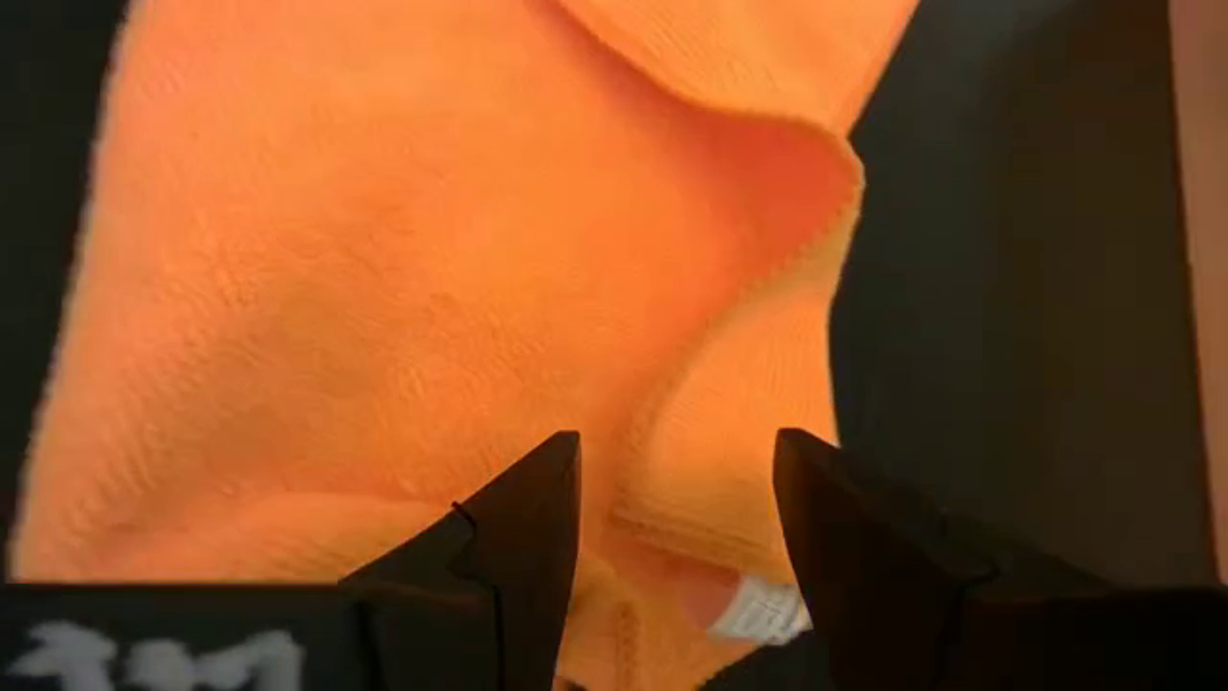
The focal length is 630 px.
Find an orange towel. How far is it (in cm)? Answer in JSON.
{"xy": [471, 217], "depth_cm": 13.2}
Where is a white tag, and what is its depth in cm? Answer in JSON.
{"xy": [764, 617], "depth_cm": 12.0}
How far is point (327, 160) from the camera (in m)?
0.123
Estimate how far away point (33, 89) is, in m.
0.115
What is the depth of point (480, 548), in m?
0.064
